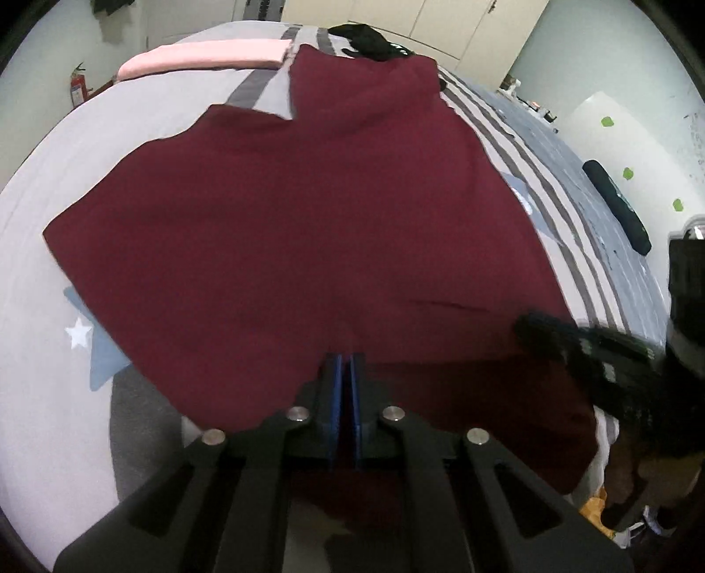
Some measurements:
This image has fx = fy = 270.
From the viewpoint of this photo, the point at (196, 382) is 0.11 m away.
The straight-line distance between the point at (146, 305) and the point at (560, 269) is 0.39 m.
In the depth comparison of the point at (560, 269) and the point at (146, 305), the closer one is the point at (146, 305).
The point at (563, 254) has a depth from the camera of 0.27 m.
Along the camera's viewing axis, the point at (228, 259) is 0.13 m out.
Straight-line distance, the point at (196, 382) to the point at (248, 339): 0.04 m.
